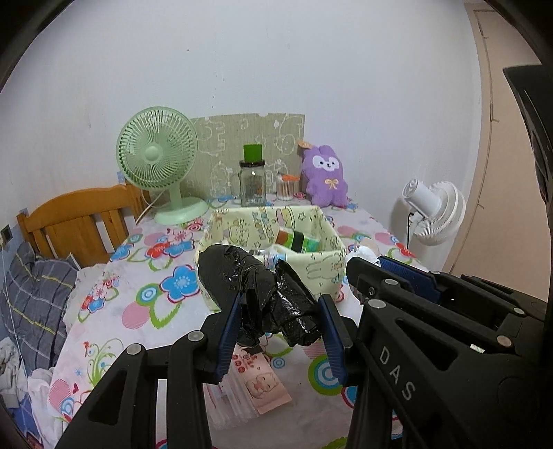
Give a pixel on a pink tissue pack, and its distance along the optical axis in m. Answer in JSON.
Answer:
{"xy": [256, 383], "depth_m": 0.197}

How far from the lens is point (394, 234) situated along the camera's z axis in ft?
3.126

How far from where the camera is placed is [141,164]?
40.1 centimetres

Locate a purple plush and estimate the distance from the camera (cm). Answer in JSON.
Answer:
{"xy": [325, 176], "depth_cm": 61.5}

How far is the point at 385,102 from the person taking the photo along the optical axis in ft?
2.024

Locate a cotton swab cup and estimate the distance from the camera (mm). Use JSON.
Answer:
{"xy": [287, 187], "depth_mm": 655}

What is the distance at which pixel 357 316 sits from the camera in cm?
28.8

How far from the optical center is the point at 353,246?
0.450 meters

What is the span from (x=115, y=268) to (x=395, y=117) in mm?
1041

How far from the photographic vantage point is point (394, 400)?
0.036m

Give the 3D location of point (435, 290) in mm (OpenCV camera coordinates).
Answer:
(88, 28, 94)

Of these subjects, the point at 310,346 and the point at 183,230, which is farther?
the point at 183,230

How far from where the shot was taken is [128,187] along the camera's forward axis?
0.581 metres

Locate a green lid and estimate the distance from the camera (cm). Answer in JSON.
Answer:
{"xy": [253, 153], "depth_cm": 54.1}

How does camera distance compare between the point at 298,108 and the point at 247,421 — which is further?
the point at 298,108

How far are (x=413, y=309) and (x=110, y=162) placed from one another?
2.884 ft

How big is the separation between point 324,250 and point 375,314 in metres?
0.271

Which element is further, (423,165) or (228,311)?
(423,165)

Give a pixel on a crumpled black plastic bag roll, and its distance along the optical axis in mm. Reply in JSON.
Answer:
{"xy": [258, 292], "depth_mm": 102}

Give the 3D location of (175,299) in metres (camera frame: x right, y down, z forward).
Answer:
(-0.171, 0.096, 0.314)

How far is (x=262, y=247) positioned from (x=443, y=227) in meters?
0.673

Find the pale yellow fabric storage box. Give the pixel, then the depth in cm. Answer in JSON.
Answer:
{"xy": [321, 266], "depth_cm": 26.5}

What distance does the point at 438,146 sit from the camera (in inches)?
29.03
